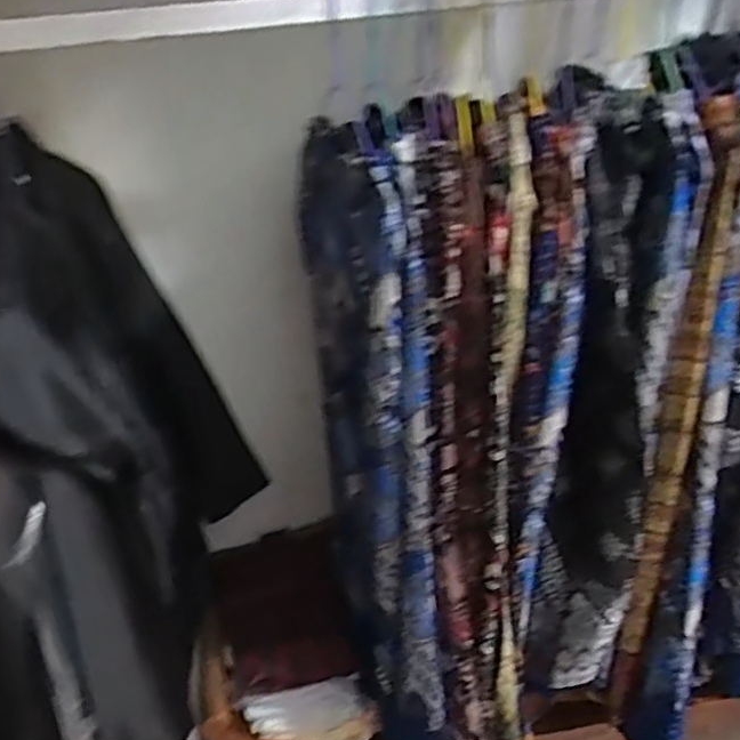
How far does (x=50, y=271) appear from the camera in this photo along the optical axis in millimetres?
804

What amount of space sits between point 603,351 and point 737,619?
0.477m

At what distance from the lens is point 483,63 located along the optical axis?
91.5 centimetres

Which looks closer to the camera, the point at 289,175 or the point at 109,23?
the point at 109,23

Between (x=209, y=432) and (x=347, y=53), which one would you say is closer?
(x=347, y=53)

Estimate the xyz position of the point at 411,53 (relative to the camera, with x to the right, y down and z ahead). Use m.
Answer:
(0.044, -0.345, 0.884)

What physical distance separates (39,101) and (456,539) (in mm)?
778

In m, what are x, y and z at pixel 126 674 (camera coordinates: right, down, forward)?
(-0.290, 0.361, 0.795)

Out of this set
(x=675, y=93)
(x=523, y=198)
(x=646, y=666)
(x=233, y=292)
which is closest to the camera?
(x=523, y=198)

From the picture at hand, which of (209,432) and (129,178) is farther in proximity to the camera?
(209,432)

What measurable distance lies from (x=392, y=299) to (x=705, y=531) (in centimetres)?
51.1

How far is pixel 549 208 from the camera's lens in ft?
2.561

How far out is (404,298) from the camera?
0.769 meters

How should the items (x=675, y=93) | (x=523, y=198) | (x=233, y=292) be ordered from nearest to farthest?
(x=523, y=198) < (x=675, y=93) < (x=233, y=292)

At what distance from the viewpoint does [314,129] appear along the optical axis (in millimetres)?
992

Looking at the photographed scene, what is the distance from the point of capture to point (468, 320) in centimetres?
80.9

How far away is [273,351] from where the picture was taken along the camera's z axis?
123.0 centimetres

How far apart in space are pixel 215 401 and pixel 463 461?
53.5 cm

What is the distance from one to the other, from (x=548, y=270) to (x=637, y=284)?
0.108m

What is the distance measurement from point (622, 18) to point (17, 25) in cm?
64.5

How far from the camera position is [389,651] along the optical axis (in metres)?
1.023

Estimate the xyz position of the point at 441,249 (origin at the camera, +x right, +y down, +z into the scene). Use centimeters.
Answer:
(7.2, -11.7, 77.6)

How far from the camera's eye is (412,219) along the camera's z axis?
2.481 ft
